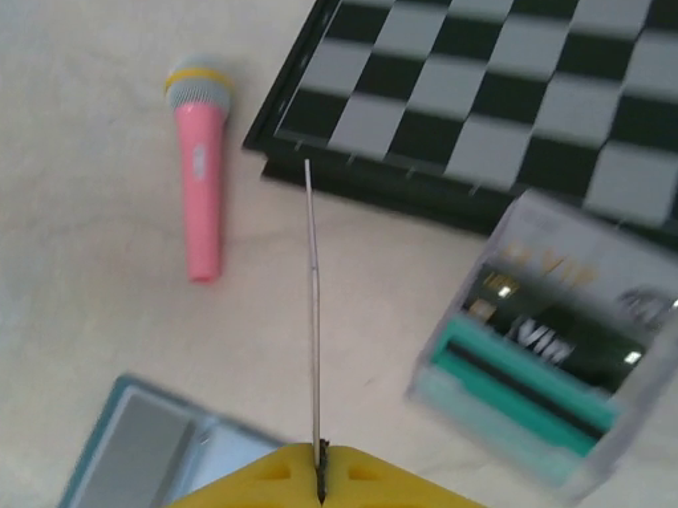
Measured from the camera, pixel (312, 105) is 36.2 cm away.
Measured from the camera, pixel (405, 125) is 33.9 cm away.
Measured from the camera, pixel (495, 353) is 26.7 cm away.
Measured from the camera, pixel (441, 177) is 32.0 cm away.
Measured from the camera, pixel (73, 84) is 48.4 cm away.
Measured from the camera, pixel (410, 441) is 30.4 cm away.
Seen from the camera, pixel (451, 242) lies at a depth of 34.5 cm.
